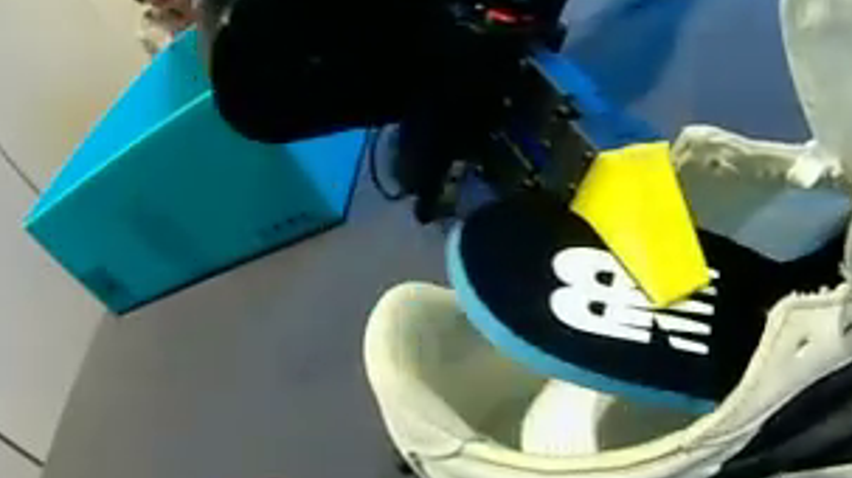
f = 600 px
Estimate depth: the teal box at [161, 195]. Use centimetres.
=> It's about 40.4 centimeters away.
